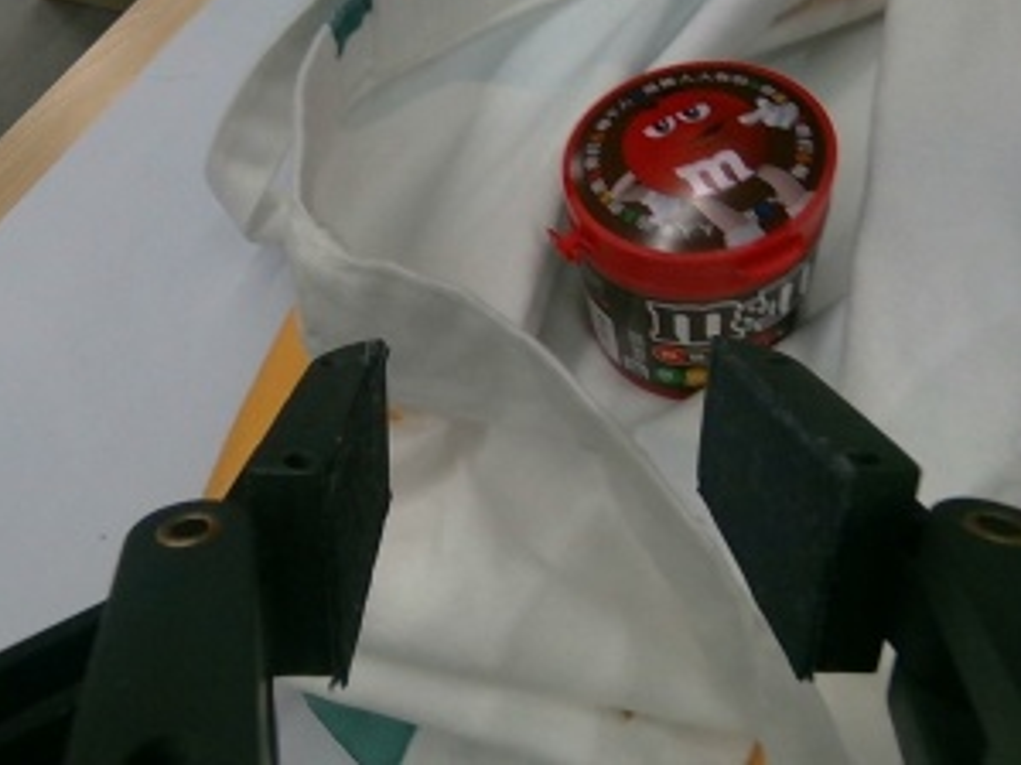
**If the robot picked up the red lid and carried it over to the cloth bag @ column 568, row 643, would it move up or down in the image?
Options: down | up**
down

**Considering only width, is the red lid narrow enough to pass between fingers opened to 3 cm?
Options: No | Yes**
No

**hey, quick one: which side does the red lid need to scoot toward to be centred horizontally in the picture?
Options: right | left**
left

